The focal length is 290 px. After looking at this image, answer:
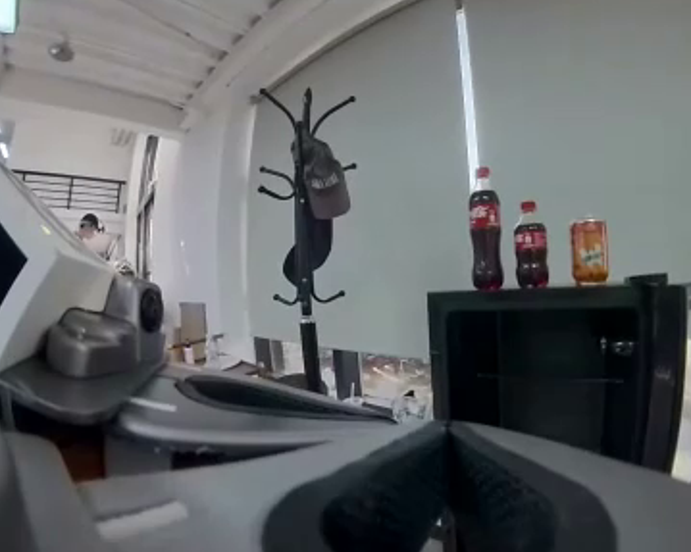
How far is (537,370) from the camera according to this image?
0.613 meters

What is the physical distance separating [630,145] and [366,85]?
127.9 cm

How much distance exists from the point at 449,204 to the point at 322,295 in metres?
0.826

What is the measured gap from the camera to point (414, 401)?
1.171 metres

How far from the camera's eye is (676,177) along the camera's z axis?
0.475 metres

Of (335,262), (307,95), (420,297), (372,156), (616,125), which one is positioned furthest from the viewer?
(335,262)

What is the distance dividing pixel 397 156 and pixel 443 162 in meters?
0.242

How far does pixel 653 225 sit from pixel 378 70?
4.760 ft

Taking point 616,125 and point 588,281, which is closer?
point 588,281

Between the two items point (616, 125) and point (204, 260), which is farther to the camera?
point (204, 260)

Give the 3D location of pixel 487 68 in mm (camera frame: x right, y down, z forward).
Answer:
(512, -863, 933)

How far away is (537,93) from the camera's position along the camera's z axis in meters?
0.794

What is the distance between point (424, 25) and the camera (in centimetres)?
115.5

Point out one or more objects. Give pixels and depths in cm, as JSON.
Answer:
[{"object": "fridge", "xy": [543, 364], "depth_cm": 60.2}]

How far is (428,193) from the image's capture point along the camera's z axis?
3.717ft

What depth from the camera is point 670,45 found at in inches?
16.32

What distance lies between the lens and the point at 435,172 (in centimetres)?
110.6

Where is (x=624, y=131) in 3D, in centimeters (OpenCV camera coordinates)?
(84.9, -49.4, 58.7)
